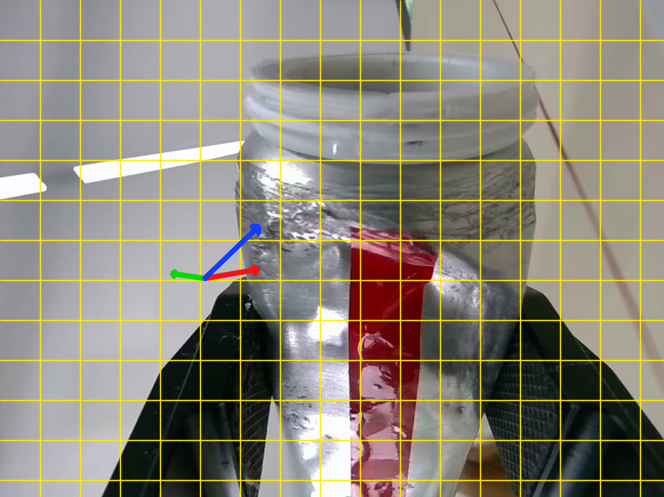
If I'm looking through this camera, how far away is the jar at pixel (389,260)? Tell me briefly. About 56 millimetres.
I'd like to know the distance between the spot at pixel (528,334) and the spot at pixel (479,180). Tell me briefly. roughly 28 millimetres
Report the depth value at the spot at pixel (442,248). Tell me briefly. Depth: 57 millimetres.
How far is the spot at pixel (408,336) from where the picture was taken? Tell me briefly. Roughly 60 millimetres from the viewpoint.
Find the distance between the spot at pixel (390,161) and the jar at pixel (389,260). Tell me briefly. Somewhere around 13 millimetres.
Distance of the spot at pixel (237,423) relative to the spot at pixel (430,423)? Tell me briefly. 32 millimetres
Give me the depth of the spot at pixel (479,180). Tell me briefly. Its depth is about 55 millimetres.
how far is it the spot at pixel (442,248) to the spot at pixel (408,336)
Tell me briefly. Roughly 14 millimetres in a straight line.
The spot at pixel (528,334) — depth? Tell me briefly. Looks like 66 millimetres.
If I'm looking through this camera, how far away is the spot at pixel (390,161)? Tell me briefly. Somewhere near 54 millimetres.
